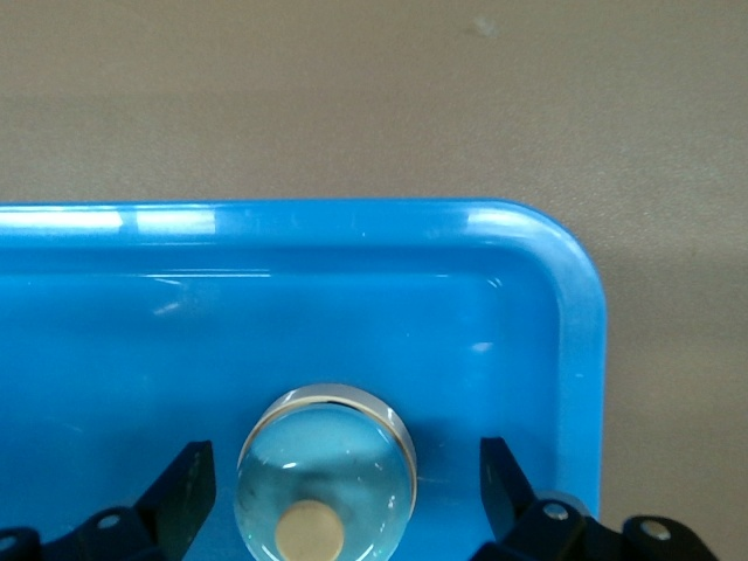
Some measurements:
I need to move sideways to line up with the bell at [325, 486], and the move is 0.5 cm left.
